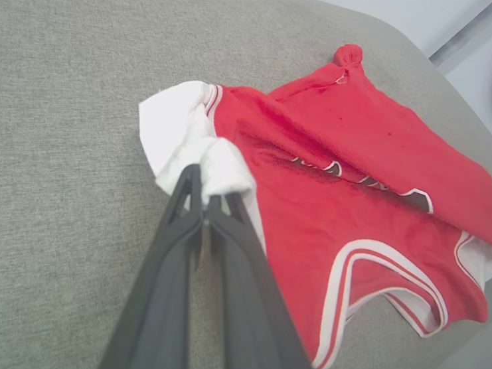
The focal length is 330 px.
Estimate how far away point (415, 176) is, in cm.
30.2
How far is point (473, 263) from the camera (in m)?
0.314
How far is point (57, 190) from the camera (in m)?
0.182
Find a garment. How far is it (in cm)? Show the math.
Location: (374, 206)
Edges: (245, 87), (447, 325)
Span in the image = sqrt((447 - 245)^2 + (325 - 87)^2) = 312 px
Actual span ≈ 25.9 cm
Depth = focal length * actual span / span in the image = 330 * 25.9 / 312 = 27.4 cm
